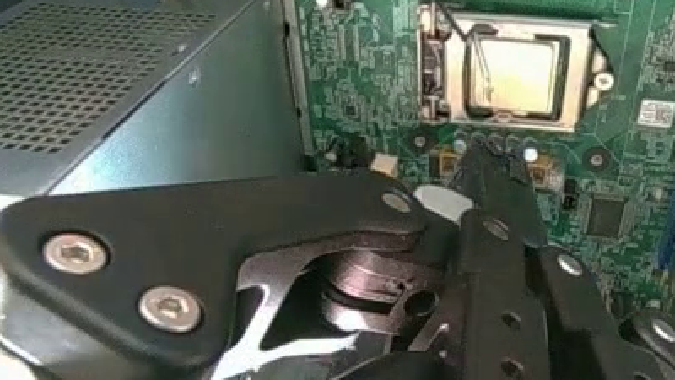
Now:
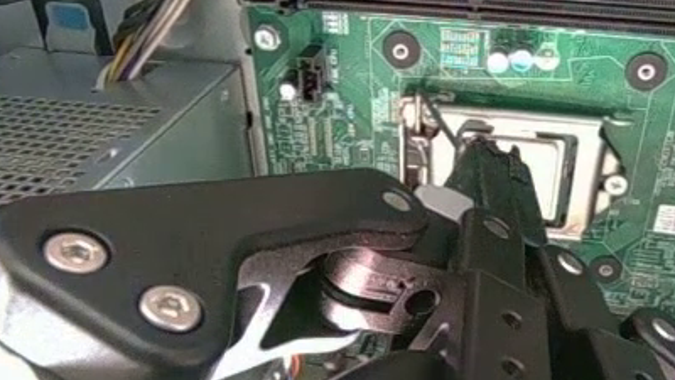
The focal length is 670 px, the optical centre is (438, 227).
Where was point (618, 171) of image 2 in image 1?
[606, 68]
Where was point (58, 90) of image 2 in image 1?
[126, 1]
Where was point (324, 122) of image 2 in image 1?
[352, 29]
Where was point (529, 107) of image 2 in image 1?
[528, 12]
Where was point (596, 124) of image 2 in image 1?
[586, 26]
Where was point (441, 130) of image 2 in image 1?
[453, 34]
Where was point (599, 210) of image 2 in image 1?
[590, 104]
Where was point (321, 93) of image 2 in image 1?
[350, 3]
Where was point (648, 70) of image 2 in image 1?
out of view
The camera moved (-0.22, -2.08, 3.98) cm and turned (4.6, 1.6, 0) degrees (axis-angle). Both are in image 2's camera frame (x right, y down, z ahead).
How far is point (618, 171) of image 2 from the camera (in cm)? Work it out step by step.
Same point in image 1: (606, 68)
Lens distortion: small
Corrected for the turn = (606, 68) rotated by (-4.6, -1.6, 0) degrees = (584, 125)
Parallax in y = 125 - 171 = -46 px
Pixels from centre = 125 - 227 = -102 px
Depth = (focal length · move down - pixels from centre · move ahead) / parallax = (670 · (-2.08) - (-102) · 3.98) / (-46) = (-1393.6 - (-405.96)) / (-46) = -987.64 / (-46) = 21.5 cm
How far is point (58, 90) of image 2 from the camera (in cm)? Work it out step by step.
Same point in image 1: (126, 1)
Lens distortion: small
Corrected for the turn = (126, 1) rotated by (-4.6, -1.6, 0) degrees = (111, 57)
Parallax in x = 111 - 58 = 53 px
Pixels from centre = 111 - 438 = -327 px
Depth = (focal length · move right - pixels from centre · move ahead) / parallax = (670 · (-0.22) - (-327) · 3.98) / 53 = (-147.4 - (-1301.46)) / 53 = 1154.06 / 53 = 21.8 cm
